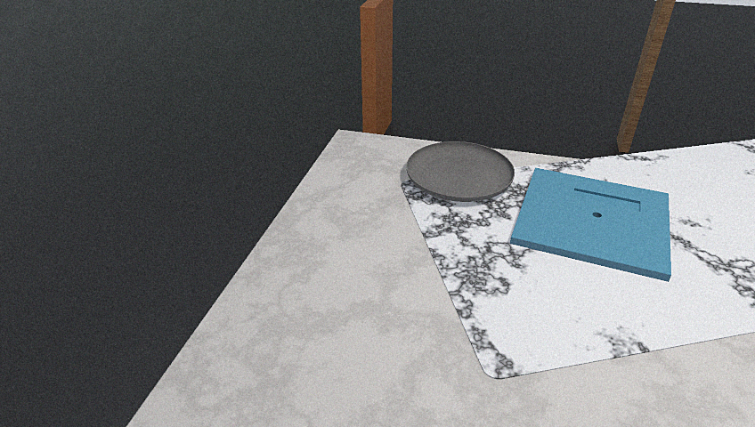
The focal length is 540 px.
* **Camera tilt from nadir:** 54 deg
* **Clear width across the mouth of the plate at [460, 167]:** 13.9 cm
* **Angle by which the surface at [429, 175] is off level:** 0 deg
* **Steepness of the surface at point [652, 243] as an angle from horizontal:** 0 deg
